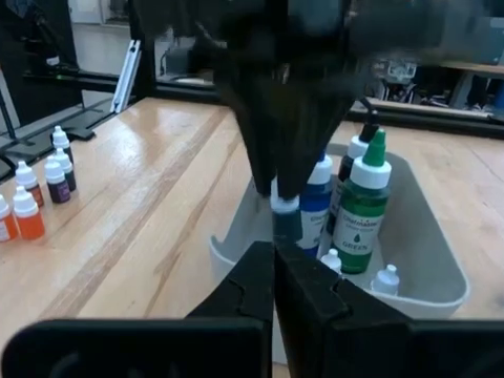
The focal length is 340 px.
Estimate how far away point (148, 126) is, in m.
0.567
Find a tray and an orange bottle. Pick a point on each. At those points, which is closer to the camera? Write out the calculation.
Tray: pixel (413, 247), depth ≈ 24.8 cm
Orange bottle: pixel (25, 208), depth ≈ 29.4 cm
Comparison: 24.8 < 29.4
Answer: tray
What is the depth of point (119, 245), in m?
0.306
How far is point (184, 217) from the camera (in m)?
0.349
